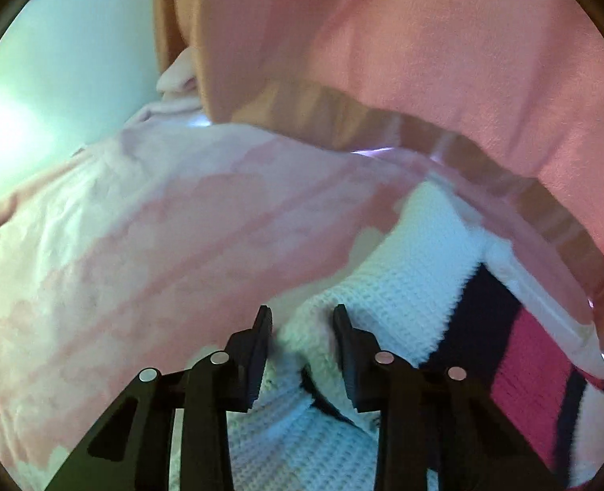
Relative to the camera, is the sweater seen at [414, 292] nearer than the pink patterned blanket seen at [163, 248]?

Yes.

